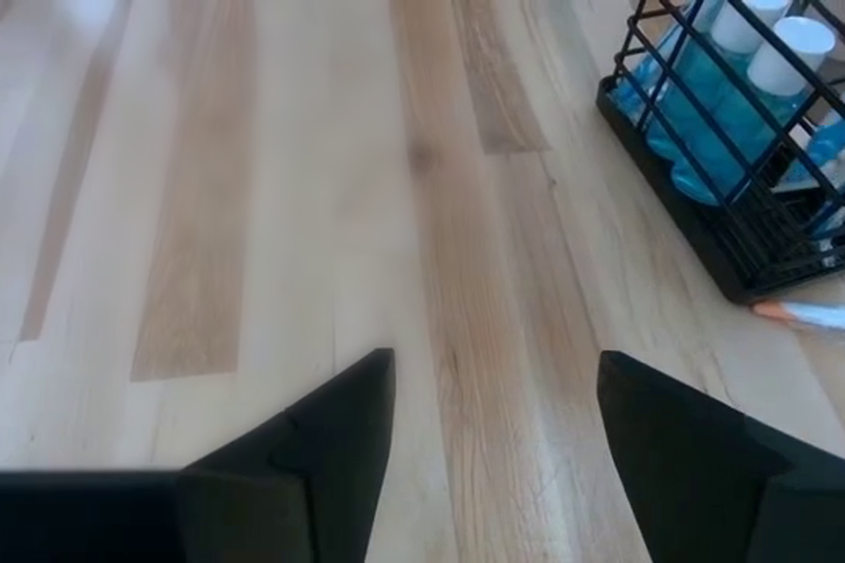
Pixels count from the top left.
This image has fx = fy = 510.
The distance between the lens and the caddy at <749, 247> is 0.243 meters.
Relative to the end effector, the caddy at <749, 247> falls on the right.
